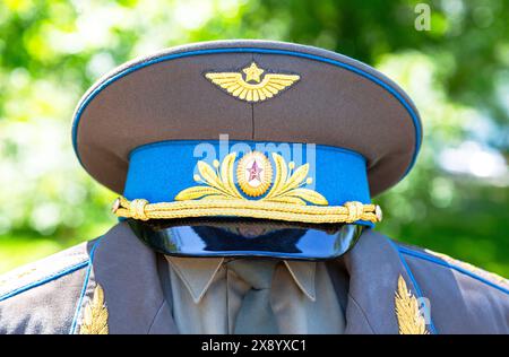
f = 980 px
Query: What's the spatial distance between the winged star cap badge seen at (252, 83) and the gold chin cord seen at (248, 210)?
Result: I get 9.5 centimeters.
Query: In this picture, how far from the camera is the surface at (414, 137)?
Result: Approximately 81.3 centimeters.
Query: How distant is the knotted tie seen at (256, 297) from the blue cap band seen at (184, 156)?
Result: Around 12.0 centimeters, point to point.
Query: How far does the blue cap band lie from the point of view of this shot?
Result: It's roughly 74.6 centimeters from the lens.
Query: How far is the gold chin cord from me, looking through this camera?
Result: About 72.3 centimeters from the camera.
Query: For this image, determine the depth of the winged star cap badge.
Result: Estimated at 72.7 centimeters.
